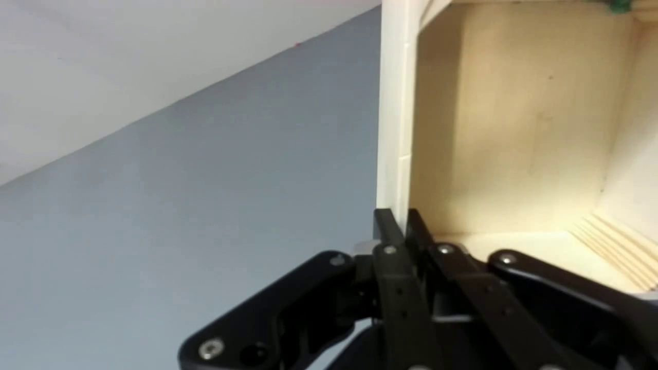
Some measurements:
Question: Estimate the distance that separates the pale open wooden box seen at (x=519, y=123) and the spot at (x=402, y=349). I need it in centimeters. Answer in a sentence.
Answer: In the real scene, the pale open wooden box seen at (x=519, y=123) and the spot at (x=402, y=349) are separated by 21.0cm, point to point.

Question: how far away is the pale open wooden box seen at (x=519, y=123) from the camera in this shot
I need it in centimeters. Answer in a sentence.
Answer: The camera sees the pale open wooden box seen at (x=519, y=123) at a depth of 24.1cm.

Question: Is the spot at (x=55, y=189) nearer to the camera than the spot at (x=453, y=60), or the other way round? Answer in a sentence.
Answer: Of the two, the spot at (x=453, y=60) and the spot at (x=55, y=189), the one nearest the camera is the spot at (x=453, y=60).

